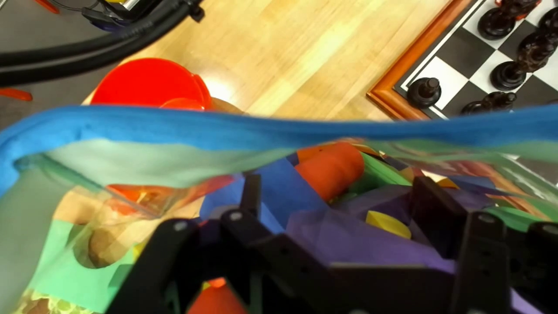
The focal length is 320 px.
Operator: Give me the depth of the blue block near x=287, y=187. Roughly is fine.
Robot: about 187mm
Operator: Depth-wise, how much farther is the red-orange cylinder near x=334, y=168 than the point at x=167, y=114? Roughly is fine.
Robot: about 175mm
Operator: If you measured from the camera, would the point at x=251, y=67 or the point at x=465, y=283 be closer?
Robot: the point at x=465, y=283
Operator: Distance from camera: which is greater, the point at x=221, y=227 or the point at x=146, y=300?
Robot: the point at x=221, y=227
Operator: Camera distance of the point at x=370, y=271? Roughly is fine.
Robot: about 94mm
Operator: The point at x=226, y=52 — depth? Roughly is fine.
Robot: about 395mm
